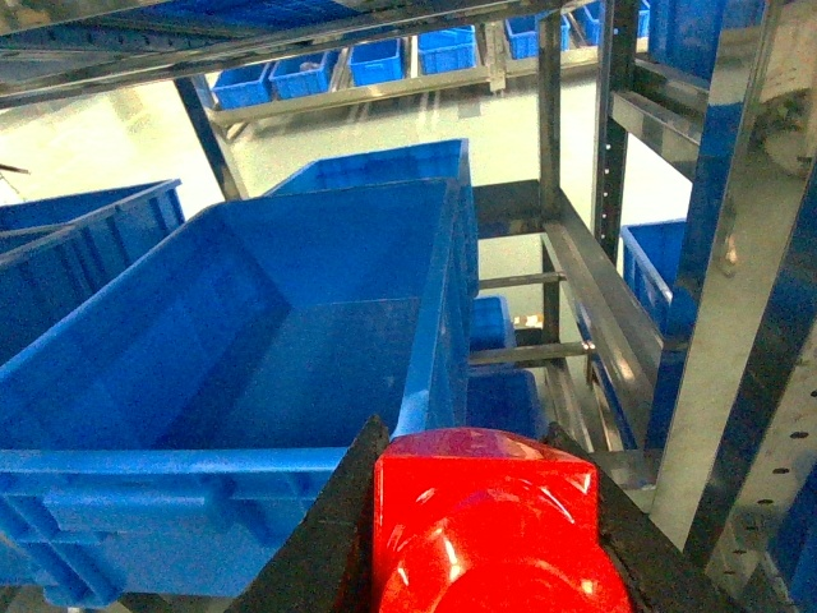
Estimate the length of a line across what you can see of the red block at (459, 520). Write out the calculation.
Real size ≈ 3.0 cm
Edge pixels: (373, 520), (598, 520)
Size in pixels = 598 − 373 = 225 px
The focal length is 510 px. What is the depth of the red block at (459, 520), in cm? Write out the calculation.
Depth = focal length × real size ÷ size in pixels = 510 × 3.0 ÷ 225 = 6.8 cm
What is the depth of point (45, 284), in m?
0.740
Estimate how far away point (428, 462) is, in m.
0.070
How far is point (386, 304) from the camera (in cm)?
69.2
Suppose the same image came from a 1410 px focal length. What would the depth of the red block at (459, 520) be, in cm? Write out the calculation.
Depth = focal length × real size ÷ size in pixels = 1410 × 3.0 ÷ 225 = 18.8 cm
